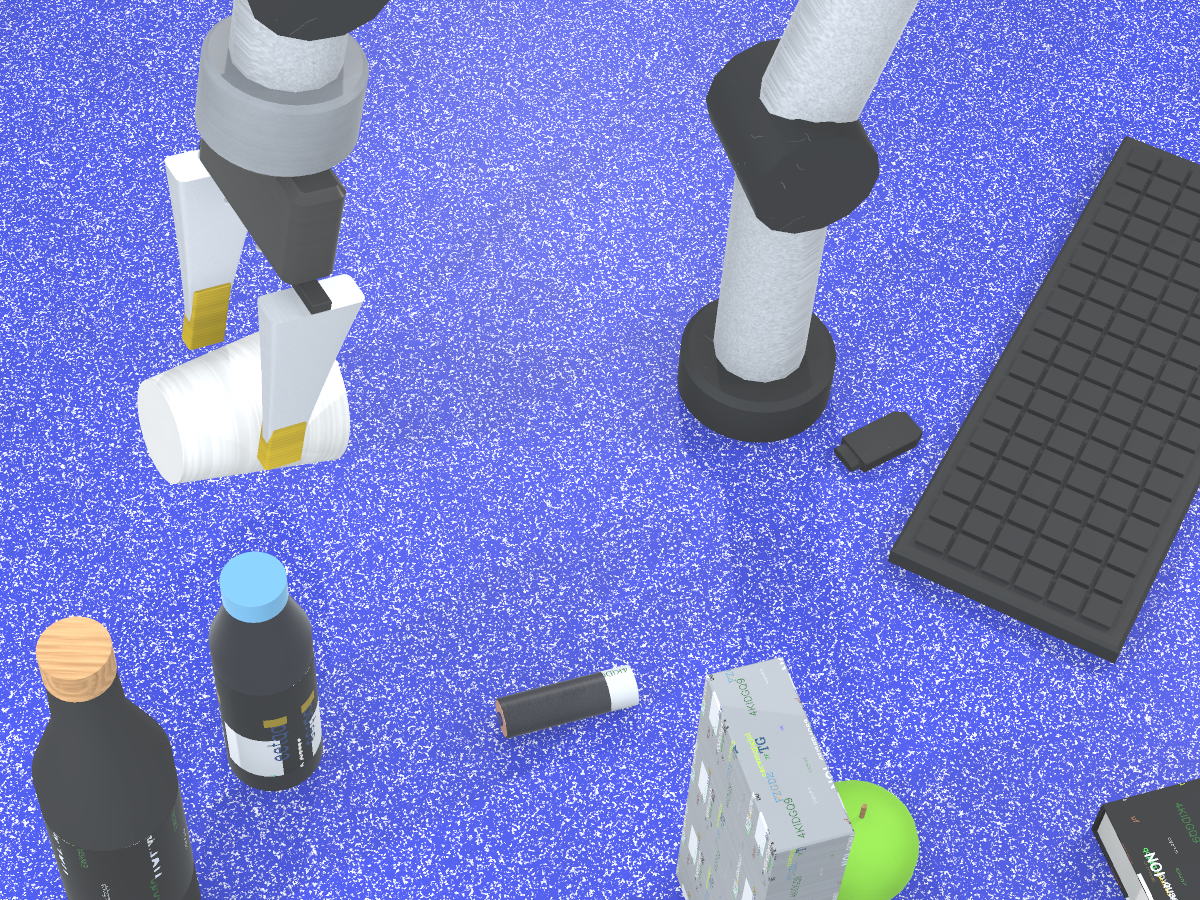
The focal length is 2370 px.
<question>Distance of the cup @ (225, 416) from the lens?</question>
<answer>Roughly 46.4 in.</answer>
<question>Is the camera closer to the spot at pixel (82, 888) than to the plug @ (878, 442)?</question>
<answer>Yes.</answer>
<question>Quick one: depth of the box @ (760, 796)?</question>
<answer>The camera is 38.2 in from the box @ (760, 796).</answer>
